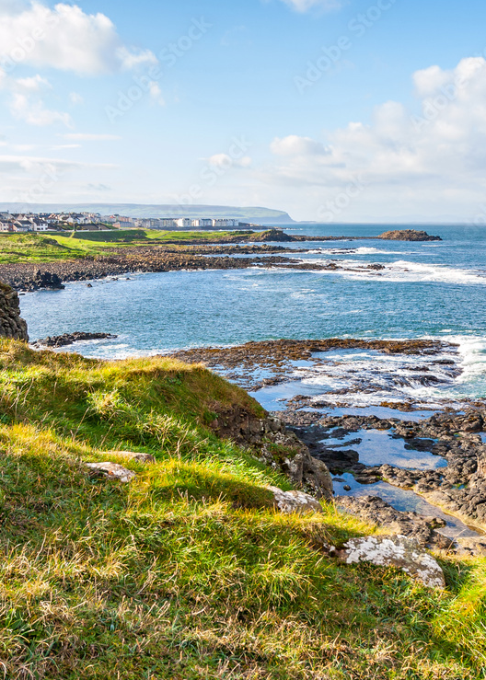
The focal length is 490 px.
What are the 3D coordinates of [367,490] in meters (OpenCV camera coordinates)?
(5.04, 6.11, 19.24)

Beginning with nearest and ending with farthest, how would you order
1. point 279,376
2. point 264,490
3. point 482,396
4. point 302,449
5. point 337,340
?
point 264,490 < point 302,449 < point 482,396 < point 279,376 < point 337,340

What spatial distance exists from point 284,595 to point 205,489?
1867mm

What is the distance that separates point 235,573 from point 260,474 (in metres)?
3.07

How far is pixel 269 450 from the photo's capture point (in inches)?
463

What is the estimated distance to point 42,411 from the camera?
8.74 meters

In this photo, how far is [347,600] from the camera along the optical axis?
16.4 ft

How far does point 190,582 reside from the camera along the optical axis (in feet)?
15.5

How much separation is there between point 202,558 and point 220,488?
146cm

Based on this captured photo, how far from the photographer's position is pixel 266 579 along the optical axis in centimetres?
488

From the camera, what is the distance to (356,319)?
54549 mm

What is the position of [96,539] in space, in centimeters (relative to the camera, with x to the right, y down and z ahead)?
(-155, 212, 515)

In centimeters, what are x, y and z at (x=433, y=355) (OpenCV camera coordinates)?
(1532, 131, 3893)

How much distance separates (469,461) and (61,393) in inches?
700

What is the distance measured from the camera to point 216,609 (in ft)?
14.7

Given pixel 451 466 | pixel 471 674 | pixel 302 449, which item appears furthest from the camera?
pixel 451 466

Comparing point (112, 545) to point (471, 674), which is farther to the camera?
point (112, 545)

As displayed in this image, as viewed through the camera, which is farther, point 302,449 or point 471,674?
point 302,449

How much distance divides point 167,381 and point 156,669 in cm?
780

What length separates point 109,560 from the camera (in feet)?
15.8

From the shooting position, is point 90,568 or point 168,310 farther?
point 168,310

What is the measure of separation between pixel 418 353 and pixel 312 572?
37.0 meters

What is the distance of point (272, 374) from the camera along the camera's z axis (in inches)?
1407
